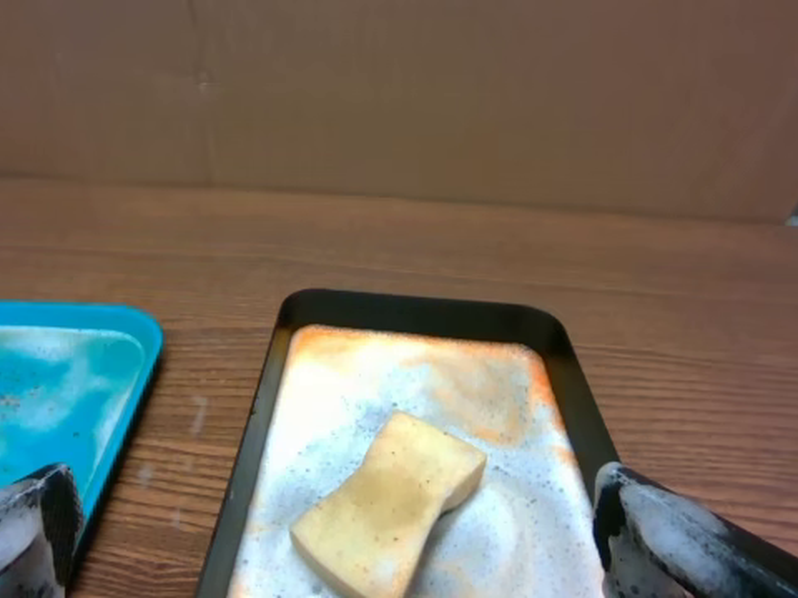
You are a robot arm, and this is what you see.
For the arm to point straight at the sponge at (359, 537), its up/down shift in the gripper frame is 12 centimeters down.
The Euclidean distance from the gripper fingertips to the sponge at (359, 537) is 15 centimeters.
